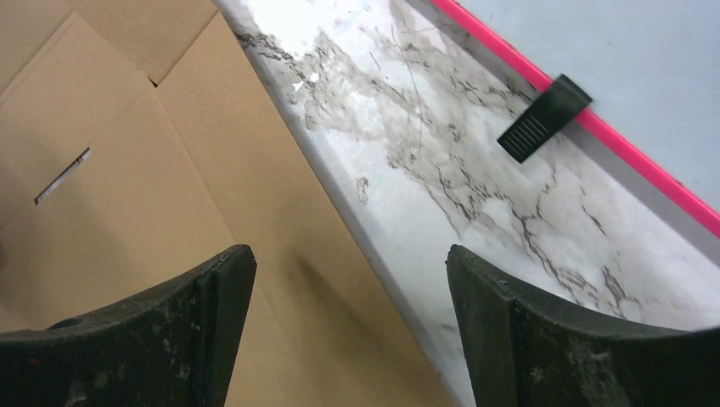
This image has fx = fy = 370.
What's the distance from my viewpoint to pixel (43, 105)?
Answer: Roughly 232 mm.
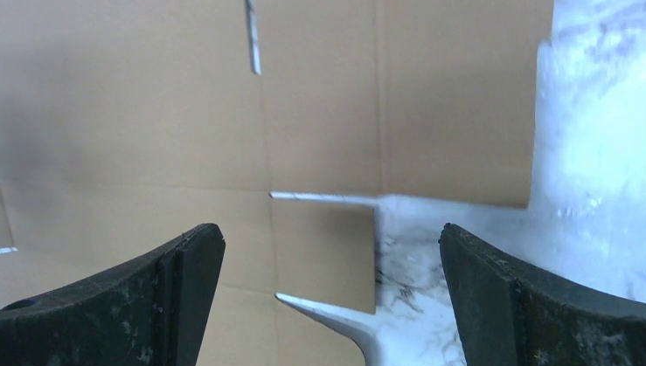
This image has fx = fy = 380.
What's the distance from my viewpoint to pixel (383, 97)?
Answer: Roughly 164 mm.
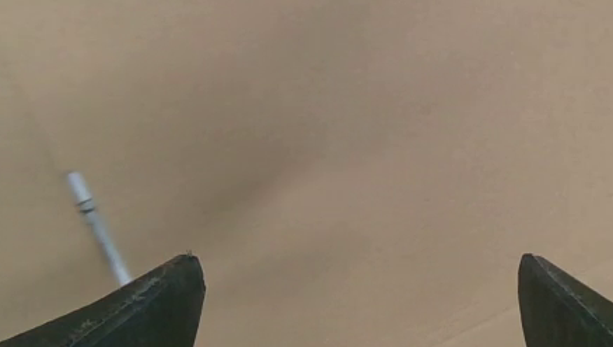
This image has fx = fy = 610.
What's the distance from my viewpoint to pixel (483, 10)?
Answer: Roughly 224 mm.
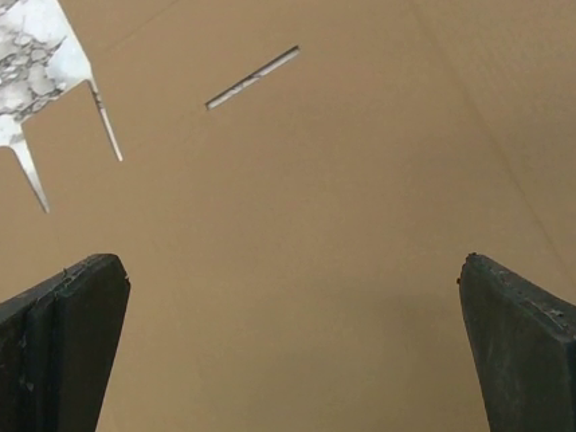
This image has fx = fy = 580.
What's the distance from my viewpoint to pixel (160, 346)?
Answer: Roughly 315 mm.
